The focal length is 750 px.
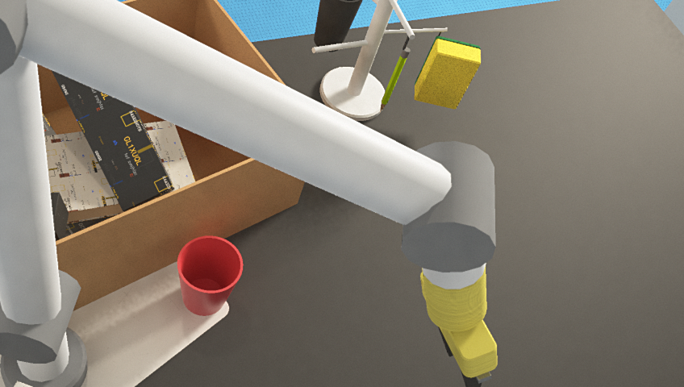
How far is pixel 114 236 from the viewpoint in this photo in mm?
844

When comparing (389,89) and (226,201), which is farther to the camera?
(389,89)

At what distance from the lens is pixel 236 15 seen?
102.30 inches

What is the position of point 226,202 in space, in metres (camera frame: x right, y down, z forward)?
(-0.146, 0.012, 0.949)

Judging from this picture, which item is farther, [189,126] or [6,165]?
[6,165]

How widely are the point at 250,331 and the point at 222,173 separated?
0.712 ft

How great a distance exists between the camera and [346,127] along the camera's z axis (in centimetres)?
50.9

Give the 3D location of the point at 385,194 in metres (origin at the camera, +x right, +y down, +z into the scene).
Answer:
(0.031, 0.001, 0.527)

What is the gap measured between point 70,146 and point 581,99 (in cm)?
89.4

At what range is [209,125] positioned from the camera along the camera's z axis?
467 millimetres

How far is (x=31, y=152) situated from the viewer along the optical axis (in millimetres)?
515

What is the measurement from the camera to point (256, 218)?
104.2cm

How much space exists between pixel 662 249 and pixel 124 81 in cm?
101.6

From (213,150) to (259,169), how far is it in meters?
0.196

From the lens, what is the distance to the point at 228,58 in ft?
1.564

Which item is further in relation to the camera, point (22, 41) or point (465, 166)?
point (465, 166)

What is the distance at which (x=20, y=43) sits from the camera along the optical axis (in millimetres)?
406
